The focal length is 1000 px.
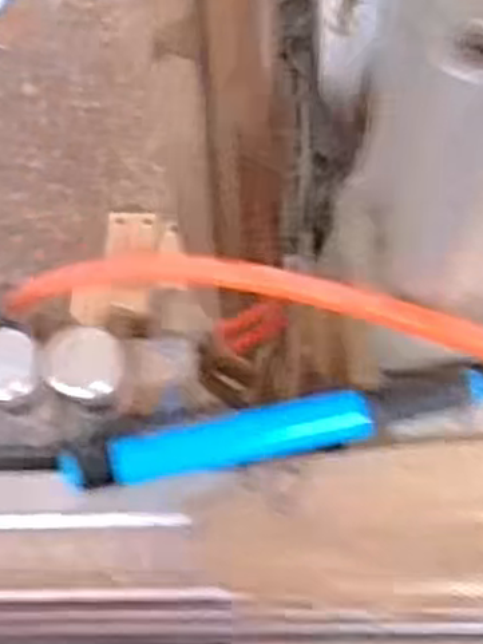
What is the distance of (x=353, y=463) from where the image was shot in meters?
0.259

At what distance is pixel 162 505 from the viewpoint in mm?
257

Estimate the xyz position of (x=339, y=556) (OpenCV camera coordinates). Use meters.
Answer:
(0.024, 0.059, 0.251)

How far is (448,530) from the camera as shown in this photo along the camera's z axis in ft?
0.822

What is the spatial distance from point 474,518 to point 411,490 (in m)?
0.017

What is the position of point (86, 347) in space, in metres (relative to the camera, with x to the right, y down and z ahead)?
(-0.040, 0.007, 0.253)

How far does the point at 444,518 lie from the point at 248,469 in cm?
5.1

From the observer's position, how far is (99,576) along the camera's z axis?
258mm

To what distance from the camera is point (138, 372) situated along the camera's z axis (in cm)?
27.1

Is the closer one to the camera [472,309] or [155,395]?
[472,309]

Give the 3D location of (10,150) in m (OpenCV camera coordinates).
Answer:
(-0.231, -0.170, 0.985)

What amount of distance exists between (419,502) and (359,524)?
0.016 m

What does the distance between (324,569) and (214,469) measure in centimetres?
3.7

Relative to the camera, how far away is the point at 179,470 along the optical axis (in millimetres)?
257

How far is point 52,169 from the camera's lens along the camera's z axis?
0.948 metres

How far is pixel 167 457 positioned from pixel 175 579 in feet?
0.104

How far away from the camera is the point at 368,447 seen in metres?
0.261

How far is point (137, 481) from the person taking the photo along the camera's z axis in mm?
255

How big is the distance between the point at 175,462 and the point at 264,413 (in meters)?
0.026
